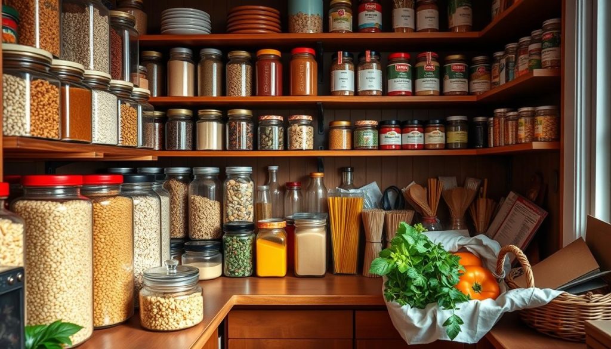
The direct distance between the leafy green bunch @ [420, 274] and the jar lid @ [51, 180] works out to 0.72 m.
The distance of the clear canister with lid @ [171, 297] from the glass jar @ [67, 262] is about 0.22 m.
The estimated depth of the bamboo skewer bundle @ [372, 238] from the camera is 1.71 m.
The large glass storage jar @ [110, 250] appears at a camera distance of 1.25 m.
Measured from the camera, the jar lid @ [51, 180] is 1.11 m away.
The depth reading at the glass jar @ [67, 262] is 1.13 m.
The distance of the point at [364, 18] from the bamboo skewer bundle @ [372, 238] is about 0.59 m.
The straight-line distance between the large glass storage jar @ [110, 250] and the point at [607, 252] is 0.96 m.
